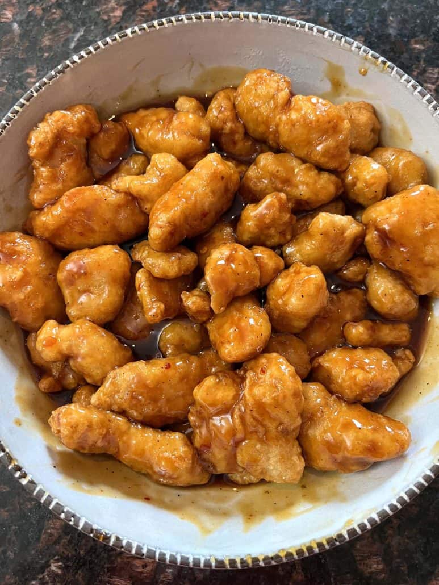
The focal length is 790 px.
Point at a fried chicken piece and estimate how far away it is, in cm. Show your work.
Position in the image: (129, 444)
Edges: (52, 414), (209, 474)
Apparent size = sqrt((209 - 52)**2 + (474 - 414)**2) = 168 px
Real size ~ 8.2 cm
Depth = focal length * real size / apparent size = 790 * 8.2 / 168 = 38.6 cm
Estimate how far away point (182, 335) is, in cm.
40.7
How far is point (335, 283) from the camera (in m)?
0.423
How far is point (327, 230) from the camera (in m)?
0.397
